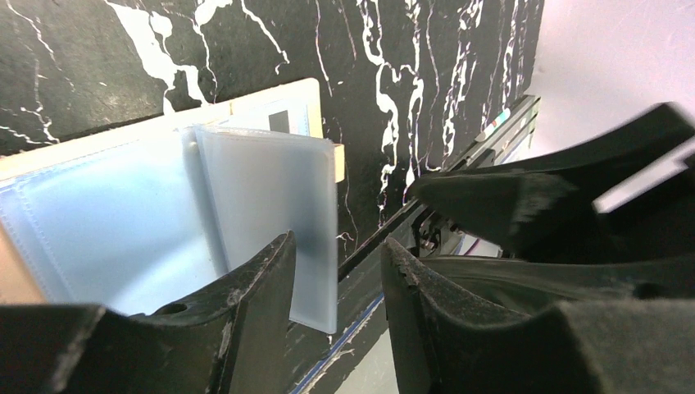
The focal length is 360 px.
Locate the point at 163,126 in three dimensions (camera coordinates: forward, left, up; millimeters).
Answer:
(142, 72, 30)

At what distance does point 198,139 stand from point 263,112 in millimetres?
37

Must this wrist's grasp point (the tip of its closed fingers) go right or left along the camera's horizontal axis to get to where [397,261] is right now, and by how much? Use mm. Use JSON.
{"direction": "right", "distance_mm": 20}

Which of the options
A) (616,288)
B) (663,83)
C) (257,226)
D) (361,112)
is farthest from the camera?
(663,83)

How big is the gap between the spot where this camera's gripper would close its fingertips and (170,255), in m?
0.07

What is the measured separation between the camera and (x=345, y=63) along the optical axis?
21.5 cm

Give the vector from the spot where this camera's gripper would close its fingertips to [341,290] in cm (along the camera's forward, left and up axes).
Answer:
(14.4, -0.2, -5.7)

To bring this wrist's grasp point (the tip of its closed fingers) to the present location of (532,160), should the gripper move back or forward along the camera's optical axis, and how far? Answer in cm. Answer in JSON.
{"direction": "forward", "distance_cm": 2.7}

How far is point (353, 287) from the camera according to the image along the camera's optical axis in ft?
1.00

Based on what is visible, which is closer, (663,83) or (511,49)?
(511,49)

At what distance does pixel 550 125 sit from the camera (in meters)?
0.59

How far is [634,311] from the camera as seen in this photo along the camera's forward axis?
0.03m

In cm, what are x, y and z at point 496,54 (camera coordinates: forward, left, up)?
(40.0, -17.6, 16.6)

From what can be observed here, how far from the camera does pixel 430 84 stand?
30.3 centimetres

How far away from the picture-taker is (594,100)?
0.52 meters

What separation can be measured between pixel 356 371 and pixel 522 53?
0.45 m

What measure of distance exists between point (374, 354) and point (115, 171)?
0.32 metres

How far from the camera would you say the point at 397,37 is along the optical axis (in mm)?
246

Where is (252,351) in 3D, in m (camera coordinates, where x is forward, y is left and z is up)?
(0.083, 0.021, -0.035)

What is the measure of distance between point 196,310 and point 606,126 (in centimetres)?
64.7

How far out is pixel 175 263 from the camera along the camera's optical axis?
159 mm

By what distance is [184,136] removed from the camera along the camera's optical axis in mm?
147

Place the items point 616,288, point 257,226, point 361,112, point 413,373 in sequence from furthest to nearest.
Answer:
point 361,112 → point 257,226 → point 616,288 → point 413,373

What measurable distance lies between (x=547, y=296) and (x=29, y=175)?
17.8 centimetres

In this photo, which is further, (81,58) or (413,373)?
(81,58)

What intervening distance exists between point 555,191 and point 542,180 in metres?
0.01

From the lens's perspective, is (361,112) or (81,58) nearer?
(81,58)
